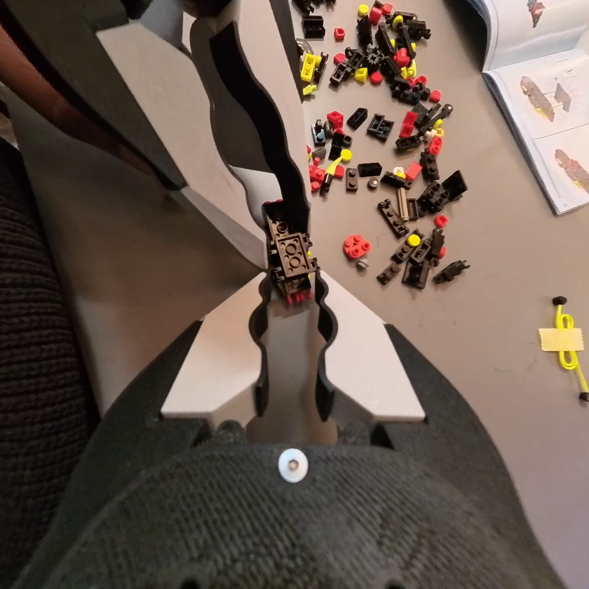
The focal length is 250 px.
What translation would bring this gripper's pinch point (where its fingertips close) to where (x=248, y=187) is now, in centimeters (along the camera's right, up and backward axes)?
(-3.2, 5.9, -1.7)

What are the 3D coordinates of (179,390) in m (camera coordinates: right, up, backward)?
(-0.032, -0.027, -0.068)

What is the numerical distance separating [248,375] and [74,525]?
0.043 m

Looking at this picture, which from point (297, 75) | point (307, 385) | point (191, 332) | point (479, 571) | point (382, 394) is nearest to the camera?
point (479, 571)

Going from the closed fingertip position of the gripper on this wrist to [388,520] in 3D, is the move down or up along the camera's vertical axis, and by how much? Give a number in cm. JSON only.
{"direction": "down", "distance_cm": 5.4}

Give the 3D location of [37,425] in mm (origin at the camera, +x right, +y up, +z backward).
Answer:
(-110, -56, -106)

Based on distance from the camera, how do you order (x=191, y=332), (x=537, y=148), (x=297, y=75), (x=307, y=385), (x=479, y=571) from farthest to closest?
(x=537, y=148) → (x=307, y=385) → (x=297, y=75) → (x=191, y=332) → (x=479, y=571)

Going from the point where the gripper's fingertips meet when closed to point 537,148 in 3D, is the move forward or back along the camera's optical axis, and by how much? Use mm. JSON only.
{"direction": "forward", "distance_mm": 46}

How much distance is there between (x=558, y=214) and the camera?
0.196 meters

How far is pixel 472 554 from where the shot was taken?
3.9 cm

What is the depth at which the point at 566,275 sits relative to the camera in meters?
0.188

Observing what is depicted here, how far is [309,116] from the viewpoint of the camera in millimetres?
184

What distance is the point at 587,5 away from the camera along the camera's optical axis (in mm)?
205

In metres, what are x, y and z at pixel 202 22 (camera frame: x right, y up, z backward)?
(-0.036, 0.106, -0.096)

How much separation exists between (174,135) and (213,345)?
0.233 feet

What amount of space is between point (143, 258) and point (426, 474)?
170mm

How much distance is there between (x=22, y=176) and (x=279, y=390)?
20.9cm

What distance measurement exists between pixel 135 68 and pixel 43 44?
0.064 feet

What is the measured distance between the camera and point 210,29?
3.78 inches

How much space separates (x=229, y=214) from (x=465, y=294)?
0.557 feet

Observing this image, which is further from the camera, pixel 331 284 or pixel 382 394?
pixel 331 284

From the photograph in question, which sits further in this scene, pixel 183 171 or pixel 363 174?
pixel 363 174

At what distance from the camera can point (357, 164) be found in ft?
0.599

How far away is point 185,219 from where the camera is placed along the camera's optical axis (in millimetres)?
161

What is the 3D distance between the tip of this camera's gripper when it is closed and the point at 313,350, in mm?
52

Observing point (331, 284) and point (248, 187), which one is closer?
point (331, 284)

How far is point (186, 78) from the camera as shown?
0.080m
